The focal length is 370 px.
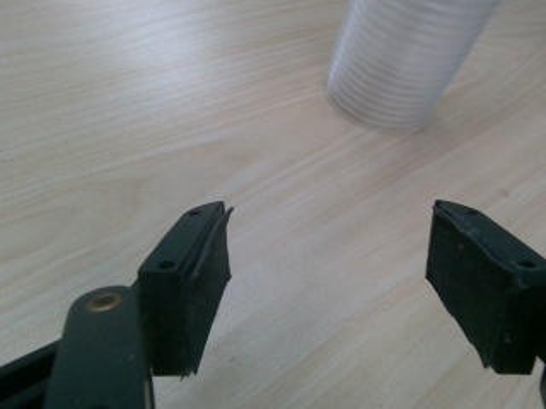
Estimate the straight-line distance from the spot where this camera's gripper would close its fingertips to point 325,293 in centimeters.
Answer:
5.7

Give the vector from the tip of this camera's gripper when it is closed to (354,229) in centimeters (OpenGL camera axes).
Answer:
(2.4, -0.5, -6.7)

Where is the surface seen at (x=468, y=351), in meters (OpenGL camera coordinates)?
(0.084, -0.064, -0.154)

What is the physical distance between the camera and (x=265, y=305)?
15.4 centimetres

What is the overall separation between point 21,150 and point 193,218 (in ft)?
0.44

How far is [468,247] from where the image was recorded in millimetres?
80

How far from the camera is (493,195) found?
0.20m

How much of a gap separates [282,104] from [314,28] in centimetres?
8.8

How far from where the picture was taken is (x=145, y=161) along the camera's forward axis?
18.5cm

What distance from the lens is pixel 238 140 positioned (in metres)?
0.20

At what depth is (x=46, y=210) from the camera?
0.16 meters

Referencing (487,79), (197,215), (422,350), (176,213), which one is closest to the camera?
(197,215)

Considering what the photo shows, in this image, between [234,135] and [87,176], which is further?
[234,135]

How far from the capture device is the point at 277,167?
0.636 feet

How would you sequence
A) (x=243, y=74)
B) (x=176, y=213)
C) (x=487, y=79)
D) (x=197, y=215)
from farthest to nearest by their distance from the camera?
(x=487, y=79)
(x=243, y=74)
(x=176, y=213)
(x=197, y=215)

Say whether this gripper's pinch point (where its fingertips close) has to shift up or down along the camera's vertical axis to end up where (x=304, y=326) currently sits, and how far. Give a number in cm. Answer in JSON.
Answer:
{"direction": "down", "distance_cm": 4.3}

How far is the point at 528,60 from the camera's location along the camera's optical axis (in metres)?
0.29

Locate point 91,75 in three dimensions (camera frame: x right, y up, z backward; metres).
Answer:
(-0.101, 0.072, -0.211)

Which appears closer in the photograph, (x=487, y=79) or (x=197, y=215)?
(x=197, y=215)

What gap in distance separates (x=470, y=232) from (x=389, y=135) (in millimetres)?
149

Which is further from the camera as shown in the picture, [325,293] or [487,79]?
[487,79]

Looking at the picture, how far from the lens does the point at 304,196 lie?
7.34 inches

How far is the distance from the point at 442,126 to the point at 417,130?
0.02 meters

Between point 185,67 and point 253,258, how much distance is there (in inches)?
5.13

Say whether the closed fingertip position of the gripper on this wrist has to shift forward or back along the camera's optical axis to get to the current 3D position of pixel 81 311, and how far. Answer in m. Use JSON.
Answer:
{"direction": "back", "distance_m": 0.046}

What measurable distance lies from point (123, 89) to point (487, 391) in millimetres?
229

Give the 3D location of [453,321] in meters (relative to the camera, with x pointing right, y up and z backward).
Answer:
(0.080, -0.052, -0.160)
